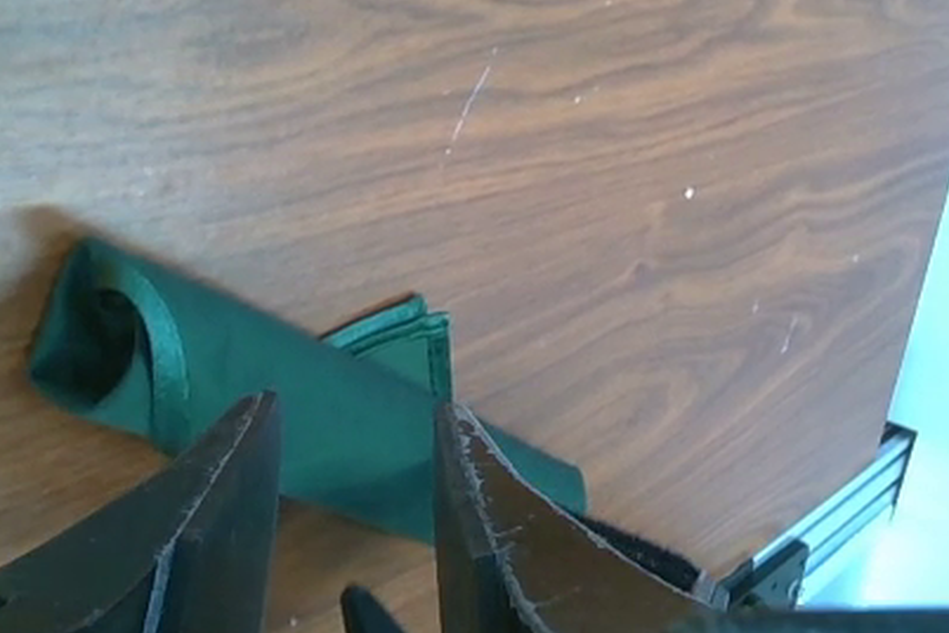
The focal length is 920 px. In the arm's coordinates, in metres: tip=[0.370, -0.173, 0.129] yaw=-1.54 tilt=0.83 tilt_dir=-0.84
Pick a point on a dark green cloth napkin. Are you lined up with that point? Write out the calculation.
Dark green cloth napkin: pixel (145, 350)
Spot straight below the gripper: (72, 241)
Offset right in the image ≈ 0.008 m
Offset up in the image ≈ -0.025 m
Image right, in the arm's axes = (cos(yaw), sin(yaw)) = (cos(-1.54), sin(-1.54)) = (0.031, -1.000)
Image up, in the arm's axes = (-sin(yaw), cos(yaw)) = (1.000, 0.031)
Move = offset right × image right + offset up × image up = 0.008 × (0.031, -1.000) + (-0.025) × (1.000, 0.031) = (-0.025, -0.009) m
Goal = tip + move = (0.370, -0.173) + (-0.025, -0.009) = (0.345, -0.182) m
Distance to move = √((-0.025)² + (-0.009)²) = 0.027 m
Lined up (within 0.02 m)? 0.027 ≥ 0.02, so no
